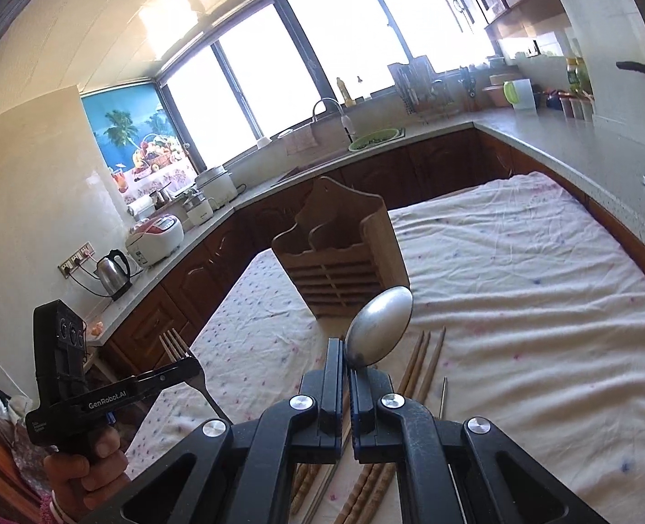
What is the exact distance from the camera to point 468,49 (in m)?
1.288

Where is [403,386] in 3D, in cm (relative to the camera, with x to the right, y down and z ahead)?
(7.9, 12.4, 25.3)

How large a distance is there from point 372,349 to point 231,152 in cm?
249.8

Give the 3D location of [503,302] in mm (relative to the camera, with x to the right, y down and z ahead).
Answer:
(208, 45, 275)

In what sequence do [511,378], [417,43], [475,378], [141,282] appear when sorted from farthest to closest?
1. [417,43]
2. [141,282]
3. [475,378]
4. [511,378]

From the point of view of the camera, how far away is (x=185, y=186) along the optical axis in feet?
7.082

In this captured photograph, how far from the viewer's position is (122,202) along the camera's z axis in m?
1.479

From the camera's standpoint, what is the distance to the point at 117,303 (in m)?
1.070

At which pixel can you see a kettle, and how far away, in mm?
(114, 273), 1170 mm

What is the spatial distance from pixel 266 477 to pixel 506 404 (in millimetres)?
229

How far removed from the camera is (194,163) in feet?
7.523

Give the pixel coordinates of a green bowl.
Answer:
(374,138)

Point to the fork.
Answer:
(178, 348)

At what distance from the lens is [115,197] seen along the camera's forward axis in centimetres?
143.3

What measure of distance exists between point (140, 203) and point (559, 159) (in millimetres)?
2117

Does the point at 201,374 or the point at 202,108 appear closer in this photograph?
the point at 201,374

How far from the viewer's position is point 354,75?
162.2cm

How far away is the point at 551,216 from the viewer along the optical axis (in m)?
0.349

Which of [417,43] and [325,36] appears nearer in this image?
[417,43]

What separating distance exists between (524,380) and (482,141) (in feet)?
3.822

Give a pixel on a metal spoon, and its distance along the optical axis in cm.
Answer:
(380, 327), 10.2 cm
